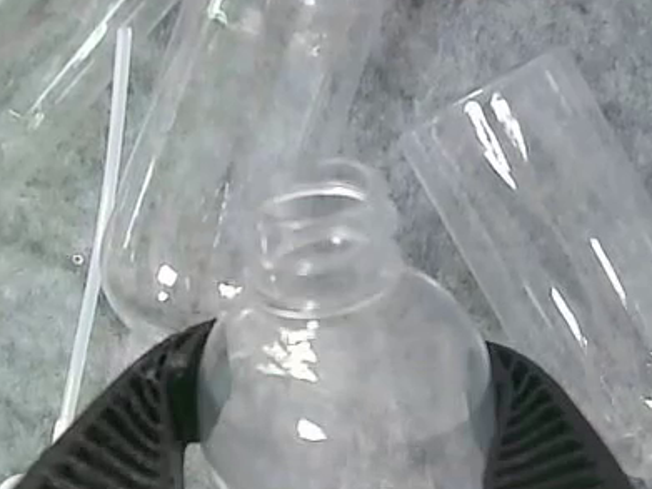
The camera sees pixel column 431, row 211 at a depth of 7.6 in.
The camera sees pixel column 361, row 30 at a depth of 7.3 in.
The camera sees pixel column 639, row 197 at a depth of 7.7 in.
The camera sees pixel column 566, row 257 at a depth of 7.7 in.
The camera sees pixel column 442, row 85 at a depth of 7.7 in.
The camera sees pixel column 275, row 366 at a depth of 4.8 in.
